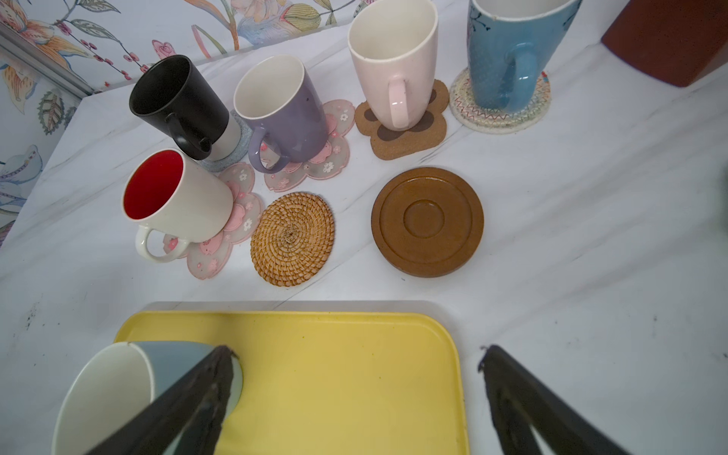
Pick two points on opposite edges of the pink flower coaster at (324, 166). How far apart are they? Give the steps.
Physical size ≈ 13.2 cm
Opposite edges: (289, 189), (354, 111)
Apparent size = √((354 - 289)² + (189 - 111)²) = 102 px
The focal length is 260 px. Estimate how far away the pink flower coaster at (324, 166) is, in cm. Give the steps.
Depth = focal length × physical size / apparent size = 260 × 13.2 / 102 = 33.6 cm
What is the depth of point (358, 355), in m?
0.234
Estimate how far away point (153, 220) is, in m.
0.264
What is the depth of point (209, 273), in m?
0.313
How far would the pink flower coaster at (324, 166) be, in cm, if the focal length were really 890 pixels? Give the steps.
Depth = focal length × physical size / apparent size = 890 × 13.2 / 102 = 115.2 cm
